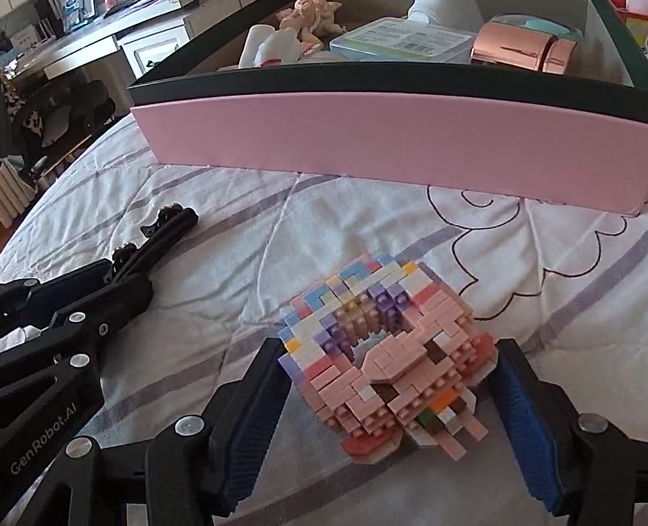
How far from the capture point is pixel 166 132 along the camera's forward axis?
0.739ft

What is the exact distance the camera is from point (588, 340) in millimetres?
109

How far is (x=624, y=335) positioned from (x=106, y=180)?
0.309 meters

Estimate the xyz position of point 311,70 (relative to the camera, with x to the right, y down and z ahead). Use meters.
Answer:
(-0.007, -0.080, 0.156)

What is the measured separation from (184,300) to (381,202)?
96mm

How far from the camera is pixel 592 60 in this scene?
22.2 centimetres

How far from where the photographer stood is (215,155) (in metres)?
0.223

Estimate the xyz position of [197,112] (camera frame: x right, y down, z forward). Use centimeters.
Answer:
(-7.1, -8.0, 20.1)

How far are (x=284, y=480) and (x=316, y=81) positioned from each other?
5.93 inches

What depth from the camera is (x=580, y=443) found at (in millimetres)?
63

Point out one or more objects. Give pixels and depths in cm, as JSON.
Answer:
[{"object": "pastel building-brick model", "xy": [389, 354], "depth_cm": 9.5}]

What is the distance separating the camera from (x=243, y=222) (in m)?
0.188

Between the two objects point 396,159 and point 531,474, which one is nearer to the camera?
point 531,474

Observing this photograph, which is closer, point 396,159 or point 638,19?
point 396,159

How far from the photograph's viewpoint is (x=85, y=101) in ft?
4.819

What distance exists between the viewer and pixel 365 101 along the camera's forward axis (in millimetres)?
155

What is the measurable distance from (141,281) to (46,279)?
0.098 meters

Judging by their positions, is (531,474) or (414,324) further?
(414,324)
